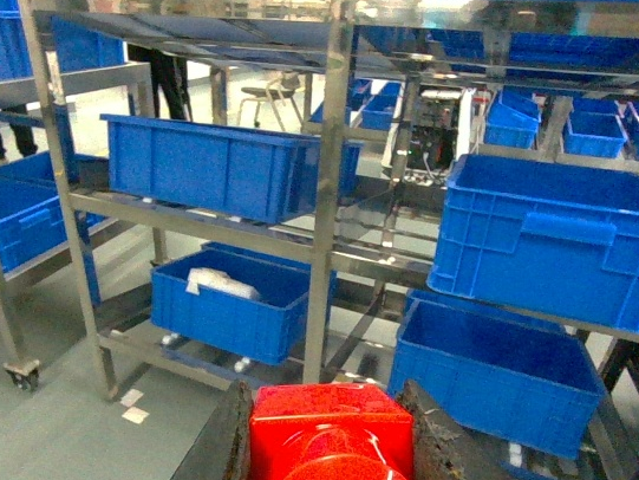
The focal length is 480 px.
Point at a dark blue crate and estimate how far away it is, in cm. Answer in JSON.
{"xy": [228, 166], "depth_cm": 98.7}
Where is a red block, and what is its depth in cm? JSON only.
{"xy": [332, 473], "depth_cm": 7.1}
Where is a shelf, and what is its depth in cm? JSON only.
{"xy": [324, 185], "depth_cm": 84.4}
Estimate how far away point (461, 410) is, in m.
1.072
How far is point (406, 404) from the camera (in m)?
0.093
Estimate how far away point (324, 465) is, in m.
0.072
